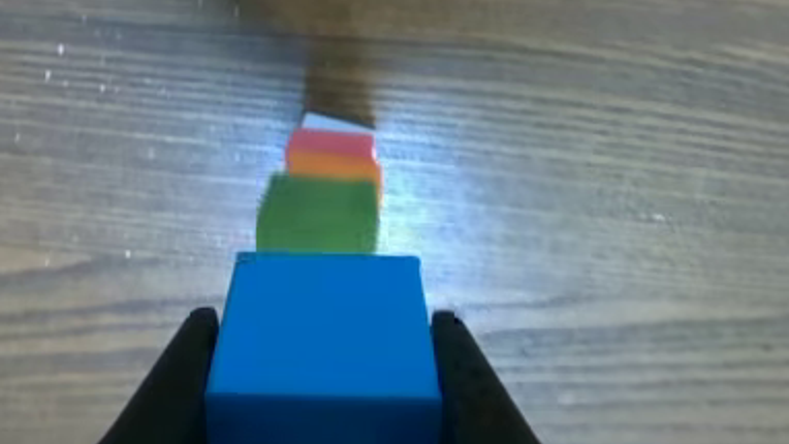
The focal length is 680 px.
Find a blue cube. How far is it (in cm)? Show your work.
Pixel: (325, 393)
Opposite edges: (209, 379), (436, 379)
Size in the image = 436 − 209 = 227 px
Real size ≈ 2.6 cm
Distance = focal length × real size / size in the image = 680 × 2.6 / 227 = 7.8 cm
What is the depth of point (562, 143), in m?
0.24
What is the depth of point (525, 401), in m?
0.27
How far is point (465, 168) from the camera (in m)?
0.24
